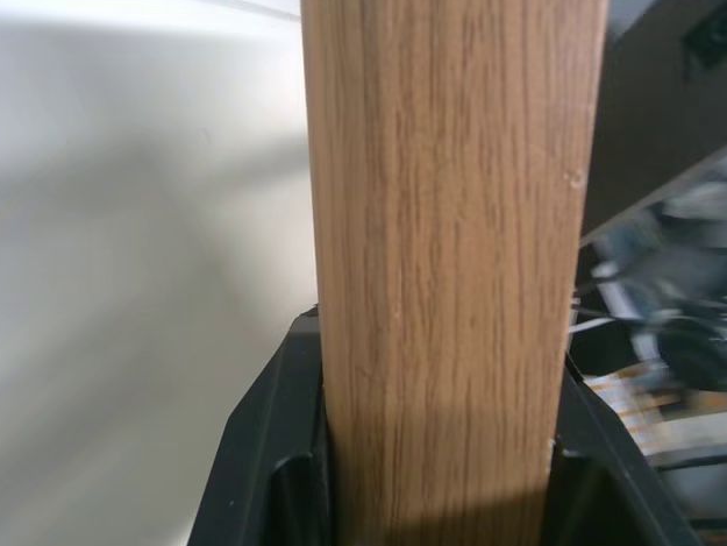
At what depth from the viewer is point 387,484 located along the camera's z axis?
0.060m

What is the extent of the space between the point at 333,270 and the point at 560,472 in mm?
41

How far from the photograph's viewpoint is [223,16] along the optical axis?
239 mm

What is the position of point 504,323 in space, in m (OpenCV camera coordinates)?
(0.018, 0.006, 0.057)

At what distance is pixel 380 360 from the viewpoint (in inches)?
2.27

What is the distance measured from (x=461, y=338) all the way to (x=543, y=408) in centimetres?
1.5

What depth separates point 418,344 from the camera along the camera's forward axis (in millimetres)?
57

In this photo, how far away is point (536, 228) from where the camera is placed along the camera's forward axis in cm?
5.6

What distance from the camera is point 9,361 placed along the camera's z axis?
0.385ft

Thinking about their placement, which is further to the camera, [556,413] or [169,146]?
[169,146]

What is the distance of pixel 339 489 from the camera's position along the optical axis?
0.211 feet

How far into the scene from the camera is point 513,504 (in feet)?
0.200

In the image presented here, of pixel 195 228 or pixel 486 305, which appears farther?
pixel 195 228

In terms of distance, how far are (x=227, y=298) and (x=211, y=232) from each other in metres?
0.029

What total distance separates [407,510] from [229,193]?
167 millimetres

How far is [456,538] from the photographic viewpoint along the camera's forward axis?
6.2cm

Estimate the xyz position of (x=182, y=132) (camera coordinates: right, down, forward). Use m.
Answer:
(-0.077, -0.060, 0.193)

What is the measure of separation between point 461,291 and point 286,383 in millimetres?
31

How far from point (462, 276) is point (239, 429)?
0.121ft

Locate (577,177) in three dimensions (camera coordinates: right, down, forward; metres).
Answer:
(0.026, -0.012, 0.056)

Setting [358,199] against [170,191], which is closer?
[358,199]
